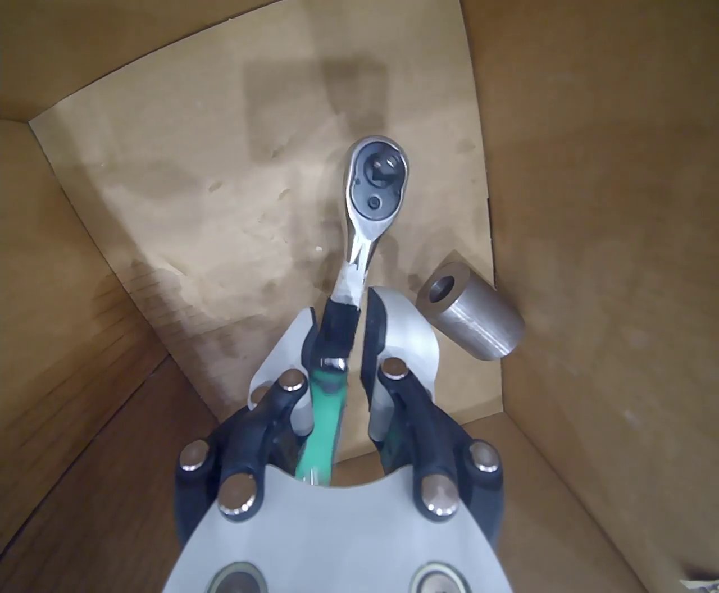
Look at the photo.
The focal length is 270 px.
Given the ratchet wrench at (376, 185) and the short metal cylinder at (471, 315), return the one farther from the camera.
The short metal cylinder is farther.
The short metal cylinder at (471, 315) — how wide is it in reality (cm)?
4.1cm, roughly.
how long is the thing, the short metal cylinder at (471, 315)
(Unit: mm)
It comes to about 65mm.
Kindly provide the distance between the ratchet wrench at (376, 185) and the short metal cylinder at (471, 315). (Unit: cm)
Roughly 8.7cm.
